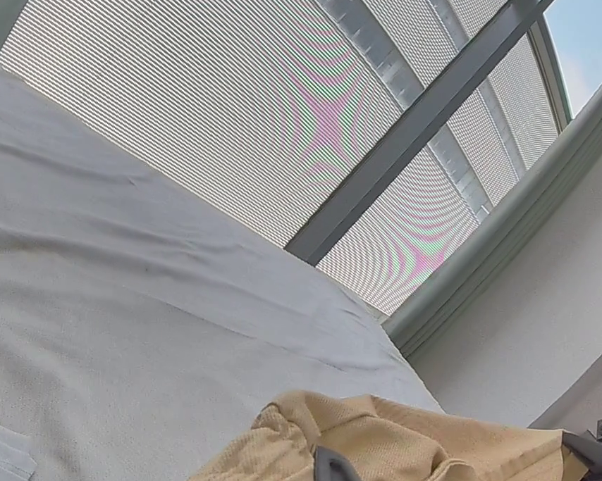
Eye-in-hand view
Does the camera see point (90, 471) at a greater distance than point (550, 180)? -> No.
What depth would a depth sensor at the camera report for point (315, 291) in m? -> Around 1.26 meters.
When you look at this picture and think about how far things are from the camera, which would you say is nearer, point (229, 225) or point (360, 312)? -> Point (229, 225).
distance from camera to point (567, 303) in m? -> Around 1.76 meters.
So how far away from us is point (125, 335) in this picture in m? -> Around 0.42 meters.
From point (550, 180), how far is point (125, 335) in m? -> Around 2.20 meters.
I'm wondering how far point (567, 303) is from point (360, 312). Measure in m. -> Around 1.26 meters.
